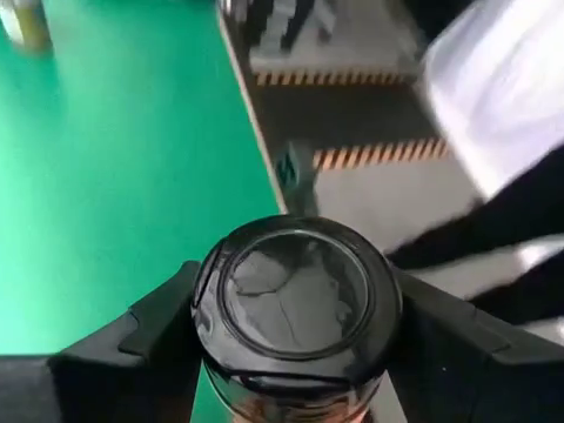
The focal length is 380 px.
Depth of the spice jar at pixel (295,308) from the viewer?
Around 78mm
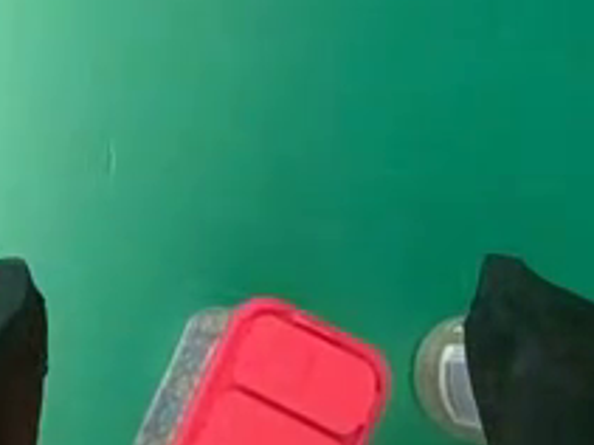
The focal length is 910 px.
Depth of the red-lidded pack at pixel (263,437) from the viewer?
Around 246mm
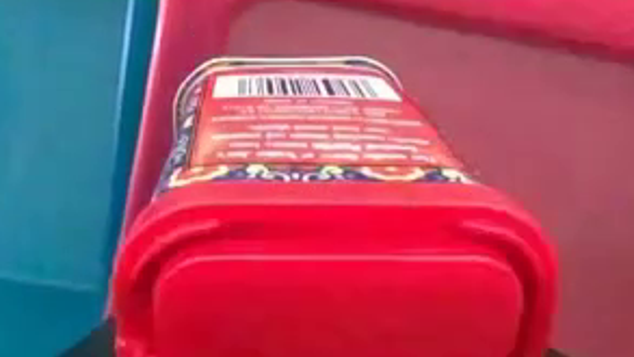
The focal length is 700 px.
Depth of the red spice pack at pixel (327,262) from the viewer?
Around 70mm
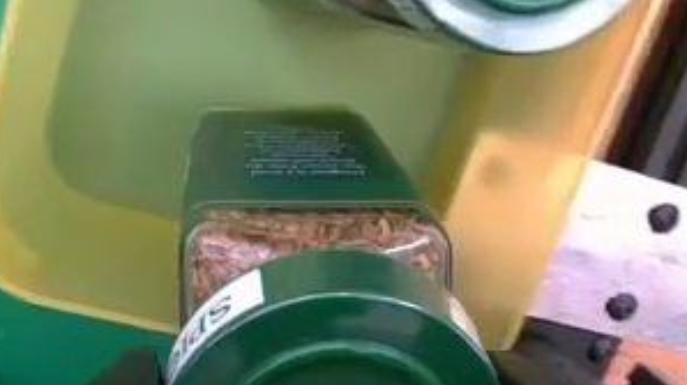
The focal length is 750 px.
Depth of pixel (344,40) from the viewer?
Around 227mm
